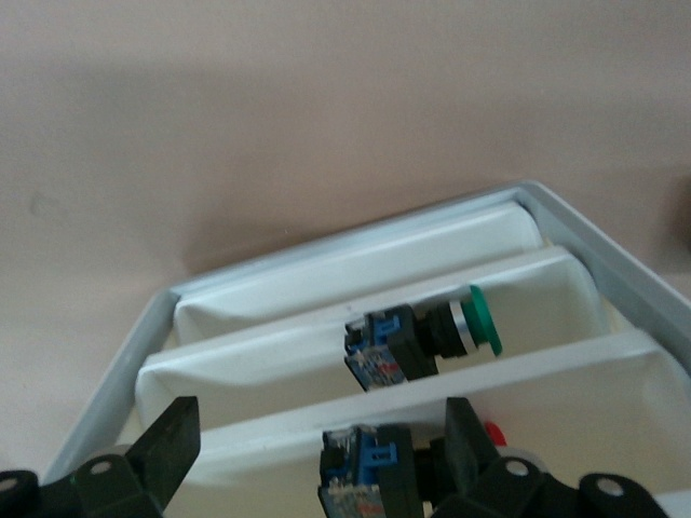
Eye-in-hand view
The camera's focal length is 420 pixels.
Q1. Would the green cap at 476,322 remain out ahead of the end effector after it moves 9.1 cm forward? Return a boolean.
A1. False

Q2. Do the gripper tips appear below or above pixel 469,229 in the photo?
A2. Below.

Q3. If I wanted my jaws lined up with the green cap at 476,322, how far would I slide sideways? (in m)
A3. 0.073 m to the right.

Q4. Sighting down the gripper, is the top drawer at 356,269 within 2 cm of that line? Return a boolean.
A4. False

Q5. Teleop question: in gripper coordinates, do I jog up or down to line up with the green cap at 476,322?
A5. Up.

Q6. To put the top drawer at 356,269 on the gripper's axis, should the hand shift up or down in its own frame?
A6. Up.

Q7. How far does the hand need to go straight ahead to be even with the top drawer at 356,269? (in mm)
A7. Approx. 133 mm.

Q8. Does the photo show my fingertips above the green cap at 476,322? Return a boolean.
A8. False.

